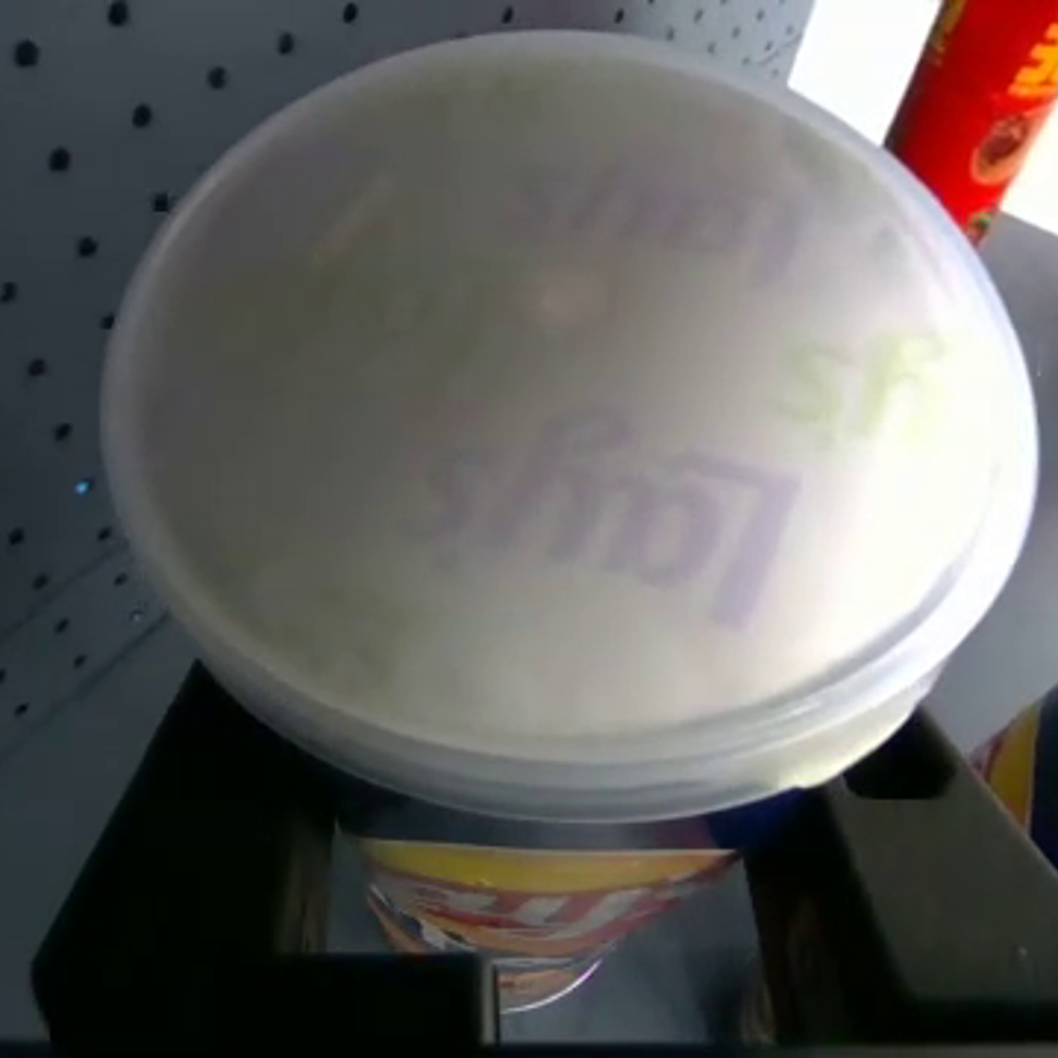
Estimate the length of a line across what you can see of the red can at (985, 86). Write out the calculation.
Actual span ≈ 6.2 cm
Opposite edges: (923, 50), (1045, 121)
Span in the image = sqrt((1045 - 923)^2 + (121 - 50)^2) = 141 px
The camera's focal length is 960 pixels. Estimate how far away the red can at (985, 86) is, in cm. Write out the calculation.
Distance from the camera = focal length * actual span / span in the image = 960 * 6.2 / 141 = 42.2 cm
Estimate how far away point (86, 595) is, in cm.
32.5
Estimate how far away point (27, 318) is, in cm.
25.0
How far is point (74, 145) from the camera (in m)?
0.234
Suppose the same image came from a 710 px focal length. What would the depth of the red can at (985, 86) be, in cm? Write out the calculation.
Distance from the camera = focal length * actual span / span in the image = 710 * 6.2 / 141 = 31.2 cm
